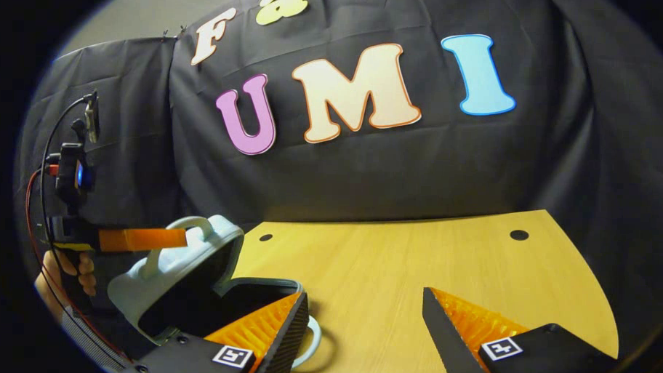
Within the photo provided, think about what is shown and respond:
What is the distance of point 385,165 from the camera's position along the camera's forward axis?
693 mm

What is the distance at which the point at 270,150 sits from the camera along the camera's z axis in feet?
2.581

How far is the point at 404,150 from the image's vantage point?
0.659 metres

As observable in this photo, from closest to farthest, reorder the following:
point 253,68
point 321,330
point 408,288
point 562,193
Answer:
point 321,330, point 408,288, point 562,193, point 253,68

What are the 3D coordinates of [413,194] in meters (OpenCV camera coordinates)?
(0.253, 0.027, 0.689)

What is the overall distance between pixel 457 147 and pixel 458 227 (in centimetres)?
26.8

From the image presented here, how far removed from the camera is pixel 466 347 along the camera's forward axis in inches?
2.46

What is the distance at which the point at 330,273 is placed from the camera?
1.763 ft

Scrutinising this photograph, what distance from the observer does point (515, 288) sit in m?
0.313

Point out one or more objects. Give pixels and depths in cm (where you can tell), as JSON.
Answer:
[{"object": "suitcase", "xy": [201, 283]}, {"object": "tabletop", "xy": [404, 269], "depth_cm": 48.9}]

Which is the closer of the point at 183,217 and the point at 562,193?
the point at 562,193

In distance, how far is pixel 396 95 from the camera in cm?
62.1

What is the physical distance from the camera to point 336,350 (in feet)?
1.021

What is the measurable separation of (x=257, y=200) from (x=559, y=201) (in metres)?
1.127

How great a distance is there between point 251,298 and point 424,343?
1.295 ft

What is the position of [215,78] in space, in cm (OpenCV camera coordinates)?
(-49.8, -50.8, 78.8)

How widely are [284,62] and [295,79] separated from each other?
0.094 meters

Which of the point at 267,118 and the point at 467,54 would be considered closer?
the point at 467,54
